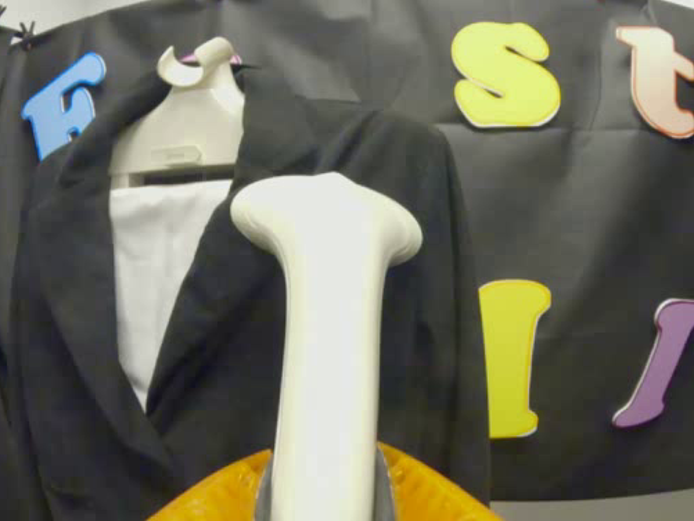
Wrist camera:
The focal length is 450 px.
The white garment steamer at column 324, row 377 and the white panel at column 151, row 280: which is further from the camera? the white panel
Point column 255, row 487 and the black jacket at column 83, row 377: which is further from the camera? the black jacket at column 83, row 377
Point column 540, row 385 and point column 319, row 426: which is further from the camera? point column 540, row 385
What's the camera's distance to point column 585, row 205 (inches)? 25.4 in
depth of point column 590, row 470
Answer in inches. 25.6 in
I'm wondering how far the white garment steamer at column 324, row 377 is from the black jacket at column 83, row 377. Answer in inches. 10.3 in
What's the range from the camera to point column 528, row 456 (inches)? 26.2 in
